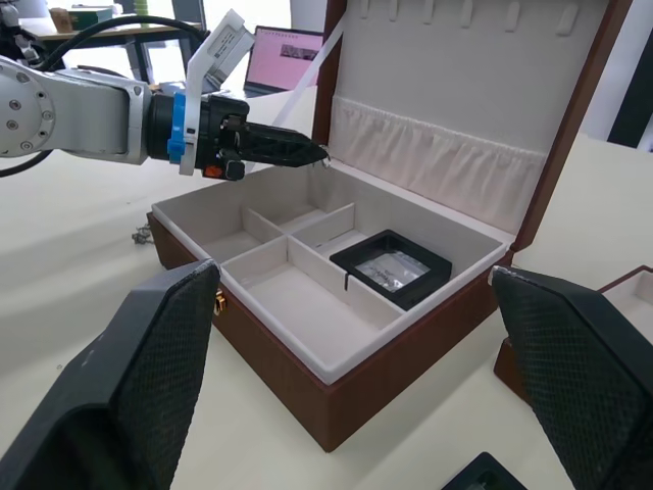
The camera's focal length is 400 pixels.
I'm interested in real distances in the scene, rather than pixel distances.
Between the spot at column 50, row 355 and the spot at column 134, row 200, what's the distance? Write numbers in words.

nine inches

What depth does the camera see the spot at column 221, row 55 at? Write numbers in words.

eleven inches

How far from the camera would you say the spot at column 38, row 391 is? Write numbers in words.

nine inches

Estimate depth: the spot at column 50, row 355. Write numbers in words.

ten inches

